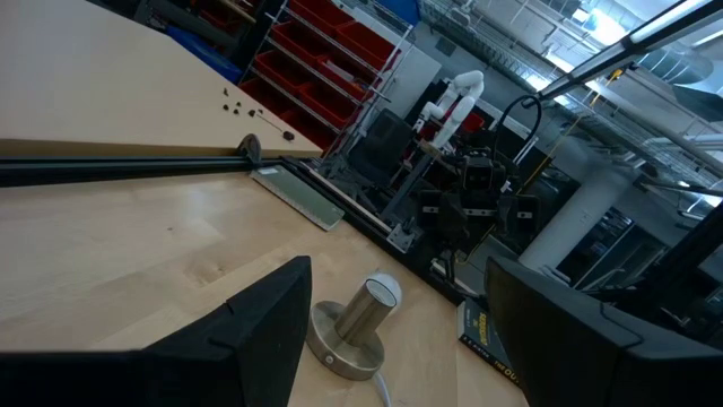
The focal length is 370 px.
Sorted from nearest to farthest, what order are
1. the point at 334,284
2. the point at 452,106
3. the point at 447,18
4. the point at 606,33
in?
the point at 334,284
the point at 452,106
the point at 606,33
the point at 447,18

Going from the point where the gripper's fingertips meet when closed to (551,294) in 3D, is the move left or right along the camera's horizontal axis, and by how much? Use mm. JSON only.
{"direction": "right", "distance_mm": 30}

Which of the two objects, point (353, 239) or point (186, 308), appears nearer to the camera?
point (186, 308)

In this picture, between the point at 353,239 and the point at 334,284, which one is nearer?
the point at 334,284

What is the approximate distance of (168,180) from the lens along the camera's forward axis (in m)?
0.46

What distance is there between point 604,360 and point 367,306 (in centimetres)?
32.3

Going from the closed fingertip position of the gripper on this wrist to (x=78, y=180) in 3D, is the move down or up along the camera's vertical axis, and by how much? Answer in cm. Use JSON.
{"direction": "up", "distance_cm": 4.6}

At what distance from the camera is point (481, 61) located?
4.79 metres

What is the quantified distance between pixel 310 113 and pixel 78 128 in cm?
321.8

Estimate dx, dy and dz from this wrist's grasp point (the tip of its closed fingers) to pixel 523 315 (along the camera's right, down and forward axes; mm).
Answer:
(27, 6, -24)

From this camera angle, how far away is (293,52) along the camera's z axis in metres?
3.48

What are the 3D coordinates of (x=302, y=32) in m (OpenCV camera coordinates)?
(-0.600, -1.691, 3.524)

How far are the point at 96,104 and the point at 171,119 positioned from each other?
0.13 meters

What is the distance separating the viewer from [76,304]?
24.8cm

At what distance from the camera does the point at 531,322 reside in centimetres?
8.2

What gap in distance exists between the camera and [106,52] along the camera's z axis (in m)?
0.70

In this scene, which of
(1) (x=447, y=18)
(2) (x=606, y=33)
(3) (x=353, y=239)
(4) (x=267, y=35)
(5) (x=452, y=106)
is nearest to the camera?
(3) (x=353, y=239)

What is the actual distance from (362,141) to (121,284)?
135.30 inches

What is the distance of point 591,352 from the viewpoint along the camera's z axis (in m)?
0.06

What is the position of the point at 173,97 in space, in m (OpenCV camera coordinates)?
(-0.377, -0.216, 0.718)

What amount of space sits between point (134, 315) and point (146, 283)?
38mm

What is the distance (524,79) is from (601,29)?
1.47m

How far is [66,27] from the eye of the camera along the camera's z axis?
67.4cm

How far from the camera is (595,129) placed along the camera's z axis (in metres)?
4.56

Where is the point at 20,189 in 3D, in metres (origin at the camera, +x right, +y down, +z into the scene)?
(-0.287, -0.015, 0.302)

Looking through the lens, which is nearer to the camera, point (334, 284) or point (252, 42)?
point (334, 284)

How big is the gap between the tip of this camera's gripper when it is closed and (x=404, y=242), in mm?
688
